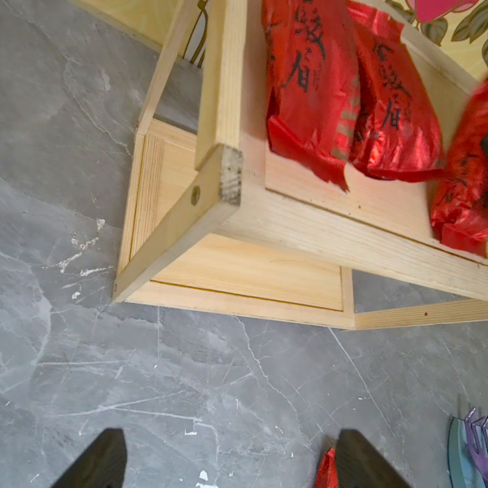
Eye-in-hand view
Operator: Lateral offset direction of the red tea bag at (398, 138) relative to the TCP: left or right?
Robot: Right for the red tea bag at (398, 138).
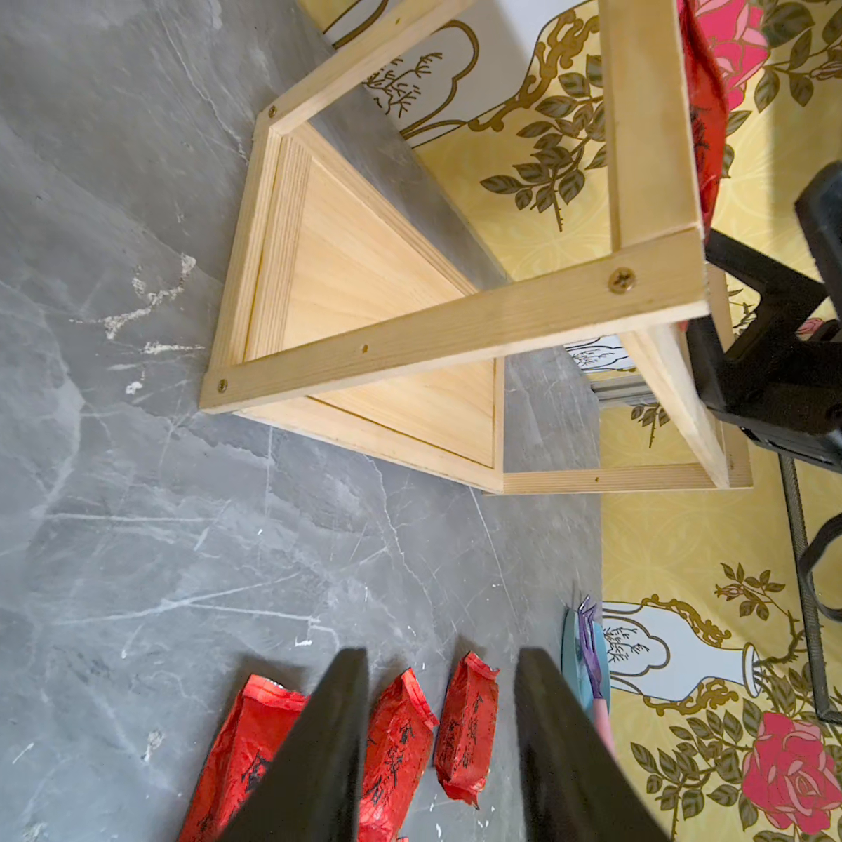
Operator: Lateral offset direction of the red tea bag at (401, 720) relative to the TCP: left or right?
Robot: Left for the red tea bag at (401, 720).
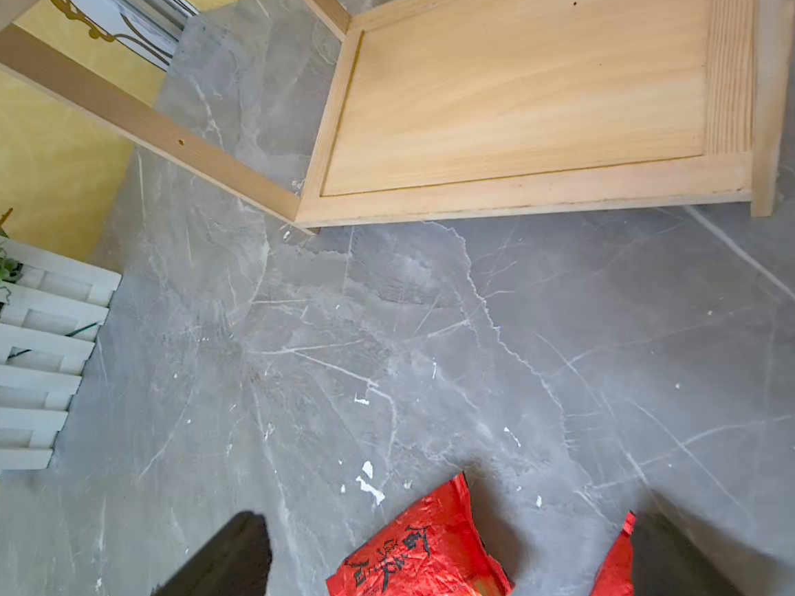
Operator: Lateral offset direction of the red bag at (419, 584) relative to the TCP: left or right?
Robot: Left for the red bag at (419, 584).
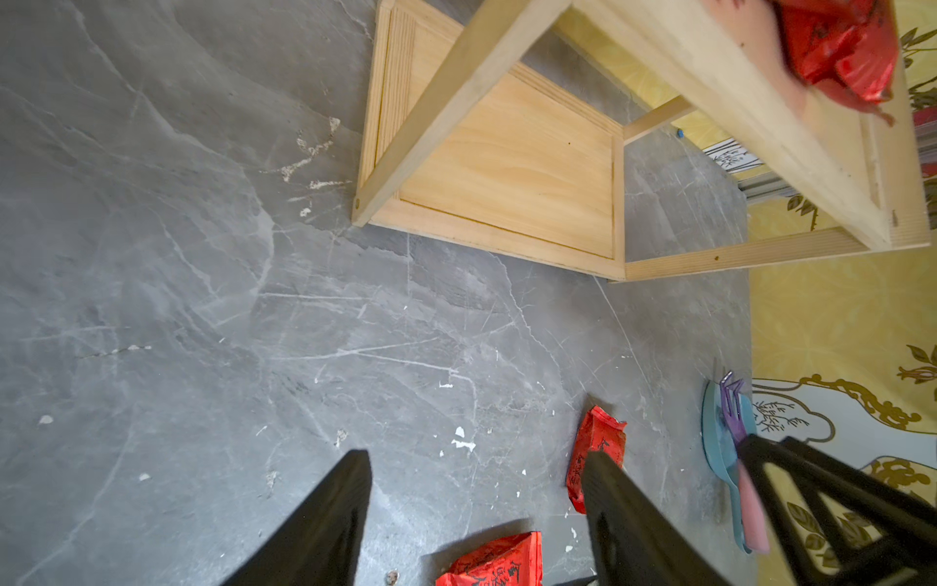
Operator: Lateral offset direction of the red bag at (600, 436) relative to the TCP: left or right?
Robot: Right for the red bag at (600, 436).
